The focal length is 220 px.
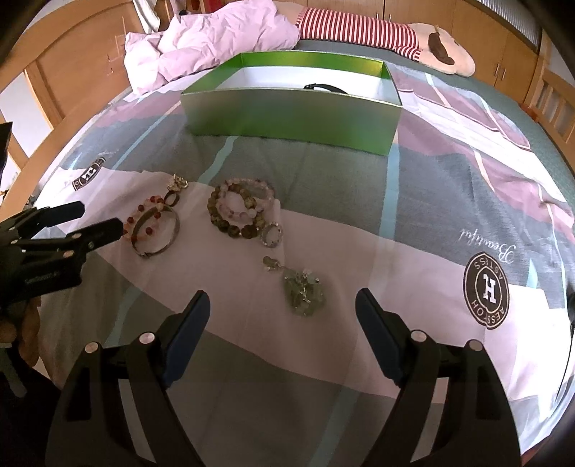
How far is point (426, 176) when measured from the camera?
0.725 feet

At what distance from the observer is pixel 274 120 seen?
237mm

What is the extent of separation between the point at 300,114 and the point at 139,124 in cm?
34.8

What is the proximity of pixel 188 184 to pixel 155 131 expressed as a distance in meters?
0.186

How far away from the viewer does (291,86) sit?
13.84 inches

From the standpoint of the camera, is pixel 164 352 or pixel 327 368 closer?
pixel 164 352

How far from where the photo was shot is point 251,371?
0.136 metres

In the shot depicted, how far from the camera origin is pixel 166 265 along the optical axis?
18.3 centimetres

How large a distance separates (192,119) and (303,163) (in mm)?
170

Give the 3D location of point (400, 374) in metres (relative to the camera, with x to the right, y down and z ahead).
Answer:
(0.042, 0.051, 0.060)

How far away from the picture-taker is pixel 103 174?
268mm

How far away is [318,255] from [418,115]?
1.087ft

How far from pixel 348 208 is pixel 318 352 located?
5.11 inches

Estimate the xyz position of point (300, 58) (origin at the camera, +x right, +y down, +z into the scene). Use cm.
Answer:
(2.9, -31.8, 30.7)

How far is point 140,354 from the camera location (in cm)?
5.7

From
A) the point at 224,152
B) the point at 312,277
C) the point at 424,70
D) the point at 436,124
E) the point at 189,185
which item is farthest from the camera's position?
the point at 424,70

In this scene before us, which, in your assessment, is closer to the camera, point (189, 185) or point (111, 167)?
point (189, 185)

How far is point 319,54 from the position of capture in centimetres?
29.1

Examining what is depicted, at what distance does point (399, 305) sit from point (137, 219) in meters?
0.277

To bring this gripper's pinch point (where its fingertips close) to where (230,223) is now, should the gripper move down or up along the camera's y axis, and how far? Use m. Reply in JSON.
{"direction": "up", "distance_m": 0.046}

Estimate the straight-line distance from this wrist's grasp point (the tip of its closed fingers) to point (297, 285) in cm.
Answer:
4.0

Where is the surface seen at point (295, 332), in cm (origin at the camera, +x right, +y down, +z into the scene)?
(0.8, 7.2, 15.0)

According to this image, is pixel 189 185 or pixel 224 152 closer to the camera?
pixel 189 185

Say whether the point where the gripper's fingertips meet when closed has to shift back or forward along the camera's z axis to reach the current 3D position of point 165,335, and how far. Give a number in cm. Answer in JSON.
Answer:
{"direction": "back", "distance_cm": 5.9}

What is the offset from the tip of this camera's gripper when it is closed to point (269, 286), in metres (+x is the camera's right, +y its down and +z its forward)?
(-0.013, 0.005, 0.040)

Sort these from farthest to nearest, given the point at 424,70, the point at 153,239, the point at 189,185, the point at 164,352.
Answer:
the point at 424,70 > the point at 189,185 > the point at 153,239 > the point at 164,352

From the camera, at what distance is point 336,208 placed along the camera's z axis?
0.667 feet
